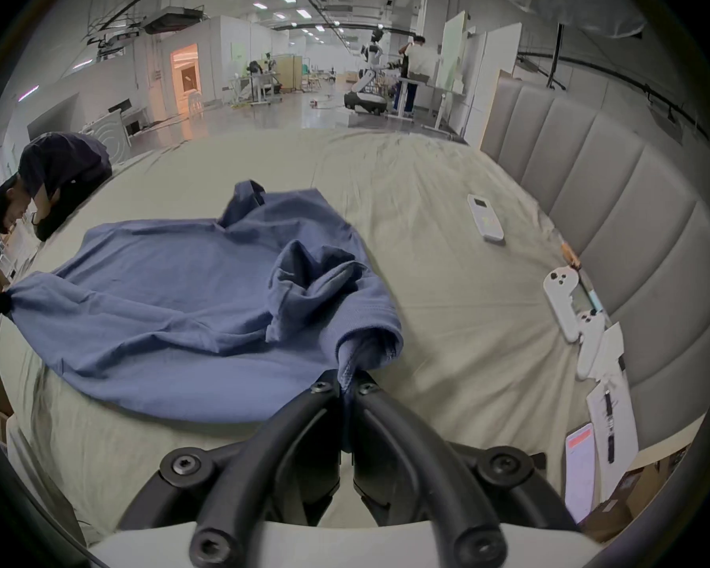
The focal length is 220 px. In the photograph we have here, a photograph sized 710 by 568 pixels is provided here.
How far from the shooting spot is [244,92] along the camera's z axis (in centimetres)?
388.1

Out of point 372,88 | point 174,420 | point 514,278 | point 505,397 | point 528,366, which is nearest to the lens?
point 174,420

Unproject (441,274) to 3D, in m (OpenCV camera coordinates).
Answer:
(0.117, -0.012, 0.291)

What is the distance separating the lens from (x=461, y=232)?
0.35 meters

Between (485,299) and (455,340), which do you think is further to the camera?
(485,299)

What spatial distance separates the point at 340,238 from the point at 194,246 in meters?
0.22

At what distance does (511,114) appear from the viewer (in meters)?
0.48

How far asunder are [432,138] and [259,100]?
504.7cm

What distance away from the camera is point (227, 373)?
17.1cm

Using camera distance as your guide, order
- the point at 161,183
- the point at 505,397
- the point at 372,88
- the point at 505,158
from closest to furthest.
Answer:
the point at 505,397, the point at 161,183, the point at 505,158, the point at 372,88

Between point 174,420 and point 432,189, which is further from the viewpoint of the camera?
point 432,189

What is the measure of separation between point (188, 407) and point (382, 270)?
0.26 m

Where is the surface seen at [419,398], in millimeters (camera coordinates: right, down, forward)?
(62, 110, 193)

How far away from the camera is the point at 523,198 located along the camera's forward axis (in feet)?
1.57

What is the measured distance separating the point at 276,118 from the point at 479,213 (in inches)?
147.10

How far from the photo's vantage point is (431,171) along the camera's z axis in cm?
49.9

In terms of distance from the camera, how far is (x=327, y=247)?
0.23 meters

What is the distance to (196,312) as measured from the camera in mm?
214

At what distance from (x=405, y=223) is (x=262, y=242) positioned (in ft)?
0.73

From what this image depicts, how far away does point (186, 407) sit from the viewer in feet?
0.47

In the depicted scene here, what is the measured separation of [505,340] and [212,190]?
1.865ft

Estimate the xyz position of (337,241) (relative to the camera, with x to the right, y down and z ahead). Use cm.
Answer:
(-2.3, -5.7, 29.4)

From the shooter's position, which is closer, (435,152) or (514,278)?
(514,278)
